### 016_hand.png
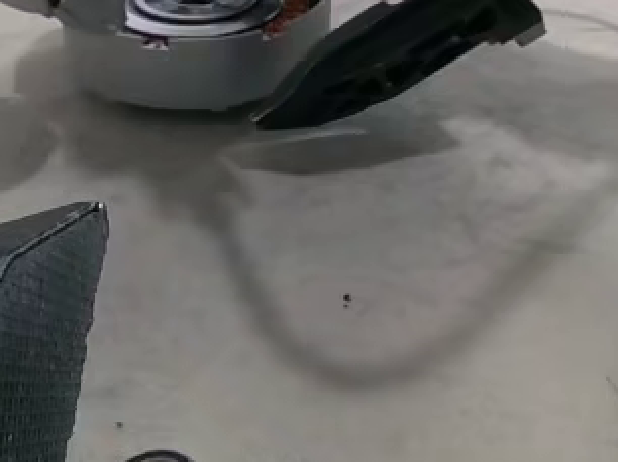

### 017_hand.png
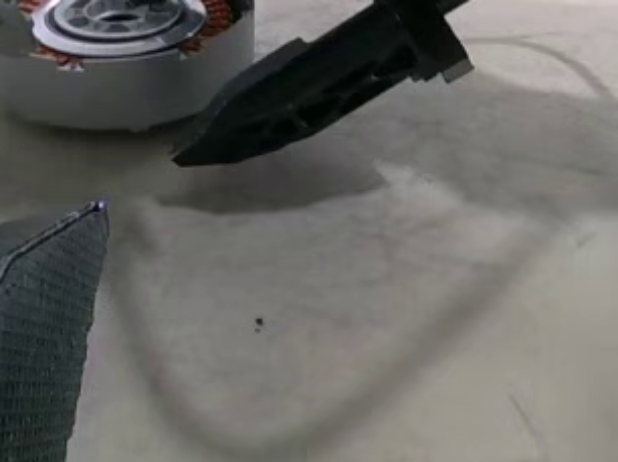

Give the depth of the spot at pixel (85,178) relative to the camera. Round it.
24 centimetres
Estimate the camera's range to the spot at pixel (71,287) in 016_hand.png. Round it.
9 centimetres
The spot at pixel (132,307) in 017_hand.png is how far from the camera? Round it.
20 centimetres
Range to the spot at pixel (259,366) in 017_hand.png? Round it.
19 centimetres
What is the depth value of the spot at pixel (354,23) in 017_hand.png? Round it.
21 centimetres
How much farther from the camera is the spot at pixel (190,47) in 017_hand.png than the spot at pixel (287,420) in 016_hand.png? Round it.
8 centimetres
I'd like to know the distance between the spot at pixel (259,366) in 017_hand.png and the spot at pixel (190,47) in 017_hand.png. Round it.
11 centimetres
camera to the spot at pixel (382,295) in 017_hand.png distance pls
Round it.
21 centimetres
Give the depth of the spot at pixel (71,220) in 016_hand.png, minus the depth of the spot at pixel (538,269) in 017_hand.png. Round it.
-12 centimetres
